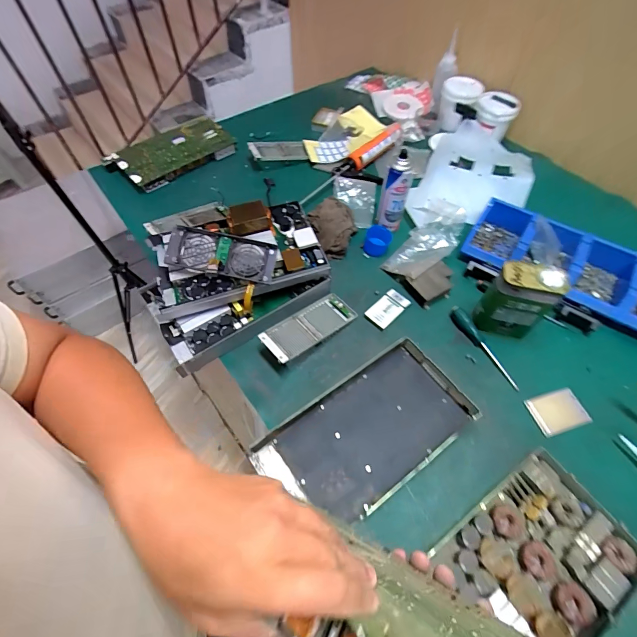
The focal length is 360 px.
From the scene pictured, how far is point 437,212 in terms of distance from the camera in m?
1.01

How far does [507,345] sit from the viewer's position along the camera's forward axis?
80.8 centimetres

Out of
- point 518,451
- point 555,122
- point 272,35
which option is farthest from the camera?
point 272,35

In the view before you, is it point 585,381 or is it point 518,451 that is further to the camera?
point 585,381

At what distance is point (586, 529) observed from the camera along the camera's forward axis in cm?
58.3

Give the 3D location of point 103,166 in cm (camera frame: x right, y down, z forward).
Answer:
(-64.6, -45.7, 107.7)

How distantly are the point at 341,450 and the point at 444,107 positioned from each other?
3.767 ft

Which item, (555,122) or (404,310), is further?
(555,122)

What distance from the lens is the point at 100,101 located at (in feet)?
6.09

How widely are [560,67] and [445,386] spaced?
44.54 inches

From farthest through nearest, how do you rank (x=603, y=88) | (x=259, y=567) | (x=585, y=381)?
(x=603, y=88) → (x=585, y=381) → (x=259, y=567)

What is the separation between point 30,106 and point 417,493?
6.218ft

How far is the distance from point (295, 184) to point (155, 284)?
58.6 cm

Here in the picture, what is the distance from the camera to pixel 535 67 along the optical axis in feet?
3.80

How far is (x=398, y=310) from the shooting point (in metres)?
0.83

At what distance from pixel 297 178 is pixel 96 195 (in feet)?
3.03

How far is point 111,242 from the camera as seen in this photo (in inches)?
56.54

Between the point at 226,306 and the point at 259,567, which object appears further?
the point at 226,306

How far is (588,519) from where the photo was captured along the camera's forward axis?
0.60 meters

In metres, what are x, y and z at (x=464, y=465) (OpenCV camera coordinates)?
(0.277, 0.279, 0.678)

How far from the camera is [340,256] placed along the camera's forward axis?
0.93 m

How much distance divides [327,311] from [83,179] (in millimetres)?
1321

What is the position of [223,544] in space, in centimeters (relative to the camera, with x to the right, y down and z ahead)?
(-5.4, 12.9, 20.4)
